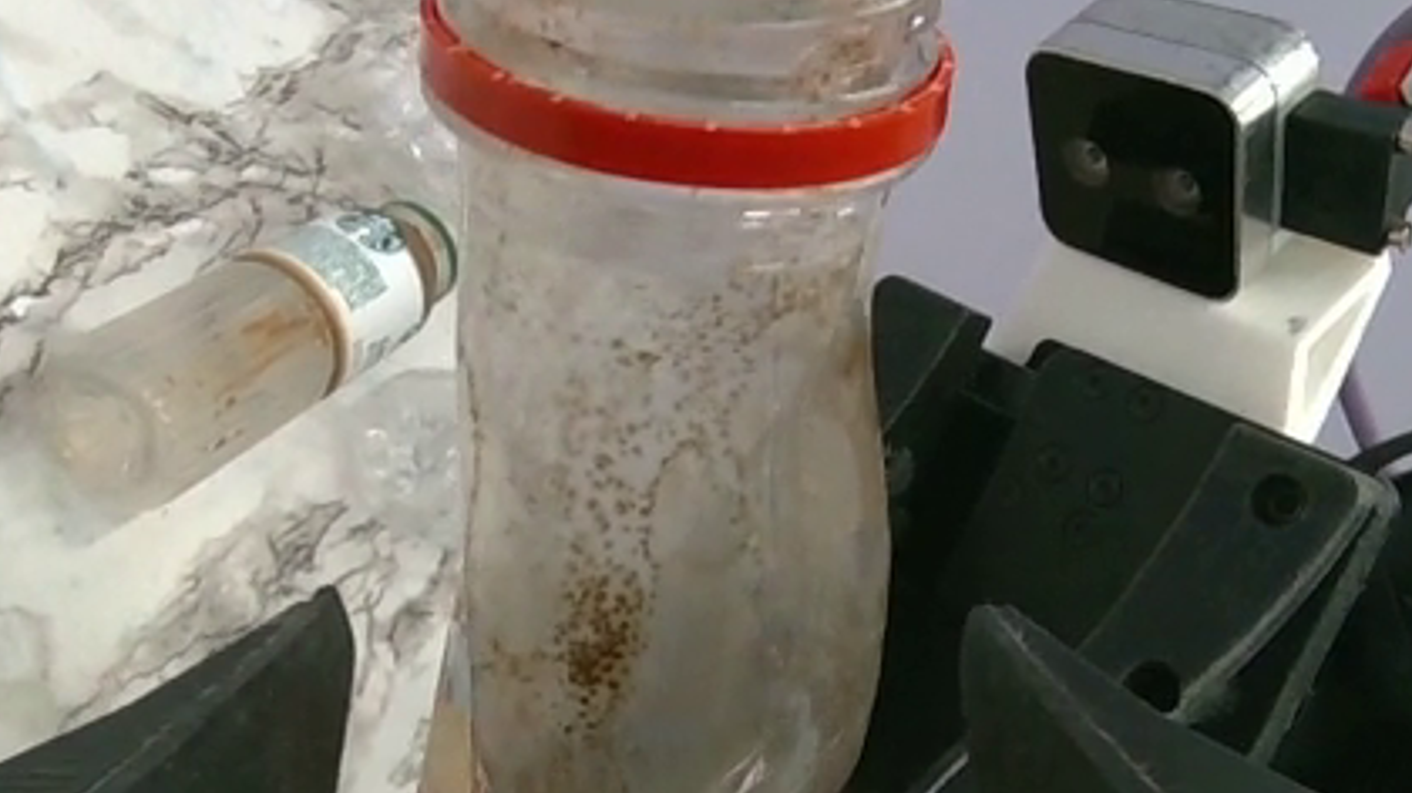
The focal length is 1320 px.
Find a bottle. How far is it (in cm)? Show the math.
Position in the image: (169, 391)
Edges: (214, 270), (286, 422)
Size in the image = sqrt((286 - 214)^2 + (422 - 270)^2) = 168 px
Actual size ≈ 5.1 cm
Distance from the camera = focal length * actual size / size in the image = 1320 * 5.1 / 168 = 40.1 cm
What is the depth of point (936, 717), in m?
0.194
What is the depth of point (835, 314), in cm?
12.7
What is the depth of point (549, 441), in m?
0.125
